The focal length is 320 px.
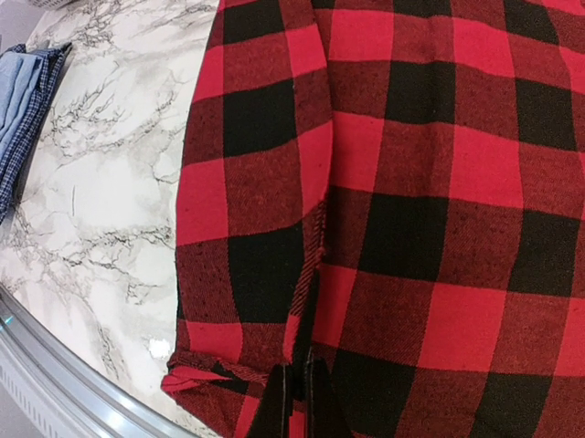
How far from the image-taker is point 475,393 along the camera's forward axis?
116 millimetres

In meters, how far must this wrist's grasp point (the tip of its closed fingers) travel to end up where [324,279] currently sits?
0.065

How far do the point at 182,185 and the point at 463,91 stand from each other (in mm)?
172

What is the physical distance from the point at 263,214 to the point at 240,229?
15 millimetres

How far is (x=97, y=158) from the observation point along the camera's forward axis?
0.756 ft

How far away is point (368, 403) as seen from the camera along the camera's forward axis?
0.431 ft

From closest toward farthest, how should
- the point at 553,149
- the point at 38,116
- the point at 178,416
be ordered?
the point at 553,149 < the point at 178,416 < the point at 38,116

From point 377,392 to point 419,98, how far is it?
0.505 feet

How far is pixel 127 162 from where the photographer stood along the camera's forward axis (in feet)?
0.708

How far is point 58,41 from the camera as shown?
32.8cm

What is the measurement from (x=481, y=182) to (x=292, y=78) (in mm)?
119

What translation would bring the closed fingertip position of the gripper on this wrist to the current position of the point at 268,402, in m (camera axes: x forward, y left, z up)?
(-0.024, 0.005, 0.005)

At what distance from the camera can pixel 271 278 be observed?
0.511 feet

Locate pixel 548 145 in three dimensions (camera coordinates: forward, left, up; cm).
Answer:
(12.6, -14.3, 3.9)

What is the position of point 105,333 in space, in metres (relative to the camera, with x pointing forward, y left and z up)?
(0.194, 0.131, -0.085)

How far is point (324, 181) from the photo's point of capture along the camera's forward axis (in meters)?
0.155

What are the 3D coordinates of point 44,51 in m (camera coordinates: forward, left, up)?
(0.258, 0.283, 0.194)

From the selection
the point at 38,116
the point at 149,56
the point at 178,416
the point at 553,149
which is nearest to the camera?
the point at 553,149

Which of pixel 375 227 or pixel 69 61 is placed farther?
pixel 69 61

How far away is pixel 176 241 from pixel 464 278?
15.6 centimetres

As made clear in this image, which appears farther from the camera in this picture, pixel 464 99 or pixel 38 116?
pixel 38 116

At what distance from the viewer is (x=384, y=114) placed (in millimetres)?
157

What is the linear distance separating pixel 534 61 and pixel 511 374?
0.588 ft

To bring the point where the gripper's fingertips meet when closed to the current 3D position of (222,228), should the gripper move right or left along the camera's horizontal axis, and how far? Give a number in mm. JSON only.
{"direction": "left", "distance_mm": 35}

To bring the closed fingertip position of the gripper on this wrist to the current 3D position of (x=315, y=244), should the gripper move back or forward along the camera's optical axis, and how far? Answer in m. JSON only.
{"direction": "forward", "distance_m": 0.055}

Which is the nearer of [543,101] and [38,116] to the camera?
[543,101]

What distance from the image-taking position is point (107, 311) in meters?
0.196
